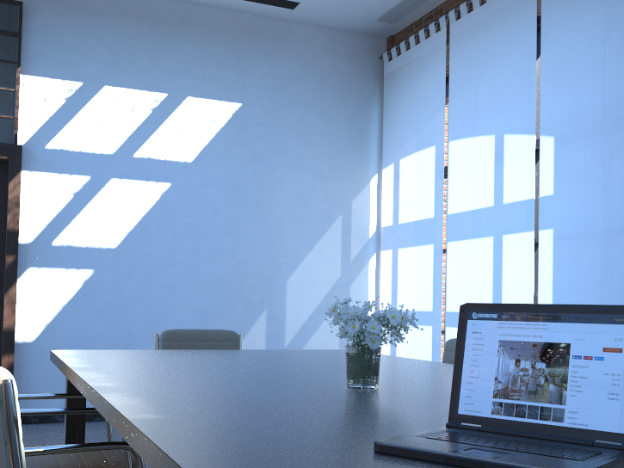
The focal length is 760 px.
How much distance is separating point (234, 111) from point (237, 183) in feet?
2.34

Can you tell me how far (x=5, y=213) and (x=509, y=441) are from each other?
20.4 ft

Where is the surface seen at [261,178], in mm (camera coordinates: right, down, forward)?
(-505, -550, 7663)

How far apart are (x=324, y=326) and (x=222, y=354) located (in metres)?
3.77

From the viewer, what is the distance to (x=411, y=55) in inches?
301

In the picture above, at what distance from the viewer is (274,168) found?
7729 mm

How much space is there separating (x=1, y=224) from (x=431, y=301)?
3900mm

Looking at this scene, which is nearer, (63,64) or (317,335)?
(63,64)

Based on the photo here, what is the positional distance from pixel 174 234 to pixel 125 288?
687mm

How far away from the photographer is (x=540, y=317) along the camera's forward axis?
1.52 m

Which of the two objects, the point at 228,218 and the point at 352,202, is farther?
the point at 352,202

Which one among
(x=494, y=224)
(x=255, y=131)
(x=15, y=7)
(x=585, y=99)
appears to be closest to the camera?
(x=585, y=99)

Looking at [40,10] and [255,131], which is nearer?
[40,10]

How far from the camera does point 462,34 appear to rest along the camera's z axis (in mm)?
6810

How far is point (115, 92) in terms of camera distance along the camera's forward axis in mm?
7191

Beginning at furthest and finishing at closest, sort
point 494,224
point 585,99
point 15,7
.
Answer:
1. point 15,7
2. point 494,224
3. point 585,99

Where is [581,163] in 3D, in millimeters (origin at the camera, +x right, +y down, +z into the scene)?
(1868, -491, 5287)

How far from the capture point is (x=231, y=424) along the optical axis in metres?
1.68

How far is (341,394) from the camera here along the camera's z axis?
231 centimetres

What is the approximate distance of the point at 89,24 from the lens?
715cm

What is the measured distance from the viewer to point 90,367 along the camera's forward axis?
10.1 ft

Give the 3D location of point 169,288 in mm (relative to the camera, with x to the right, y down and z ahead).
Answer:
(-1342, 519, 7225)

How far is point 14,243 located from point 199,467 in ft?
19.5
